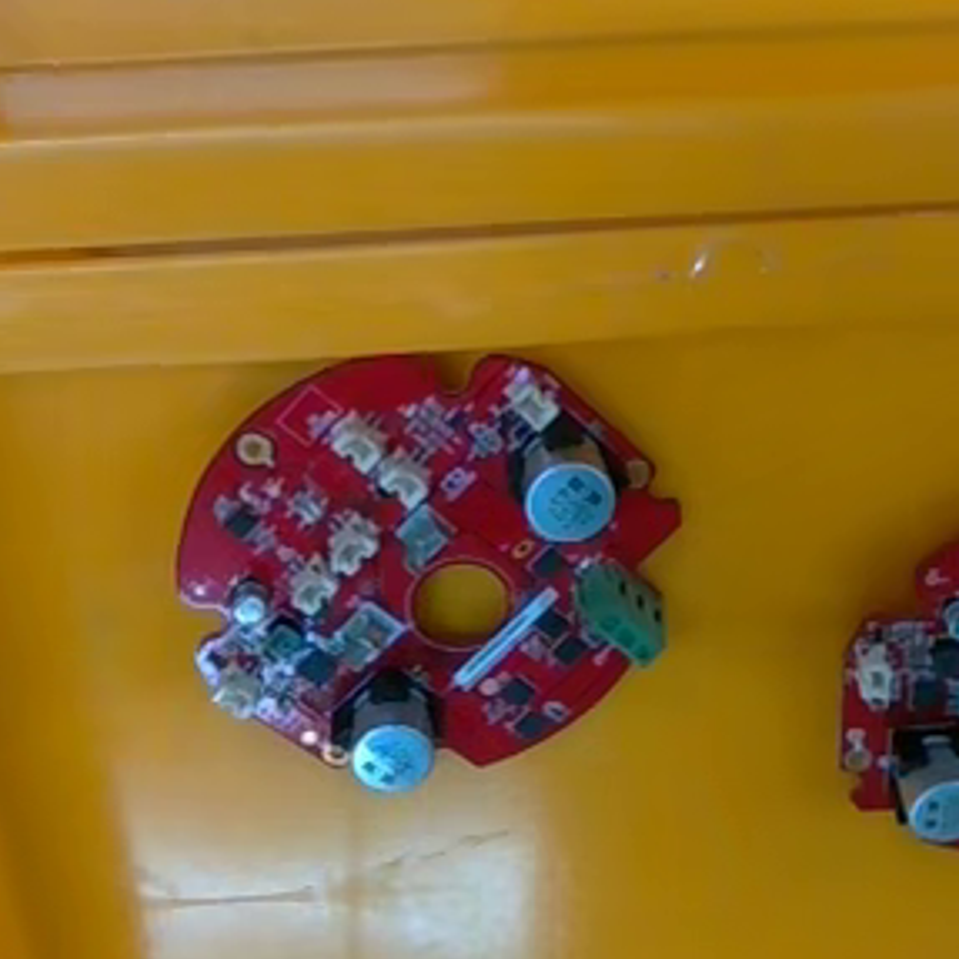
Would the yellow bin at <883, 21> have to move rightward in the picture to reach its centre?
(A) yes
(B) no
B
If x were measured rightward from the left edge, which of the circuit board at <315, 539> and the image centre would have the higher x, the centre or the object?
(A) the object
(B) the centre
B
